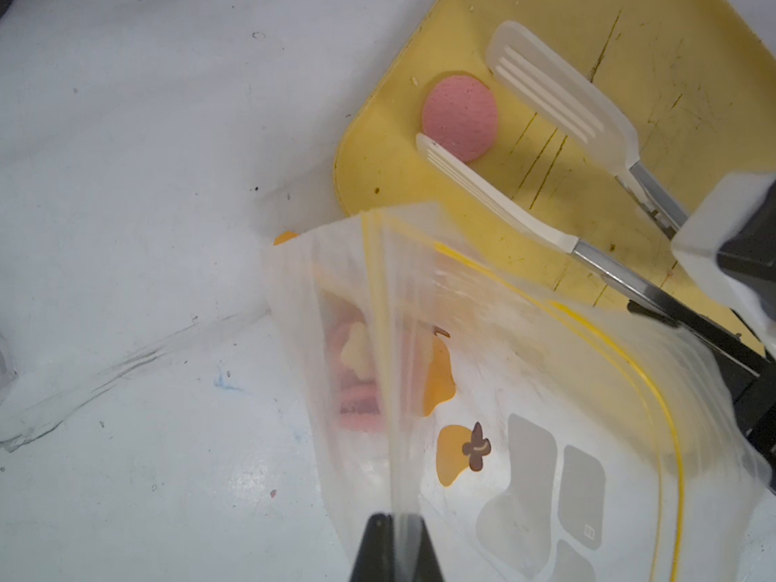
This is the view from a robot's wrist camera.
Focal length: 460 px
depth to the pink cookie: 25.1 cm
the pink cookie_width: 4.3 cm
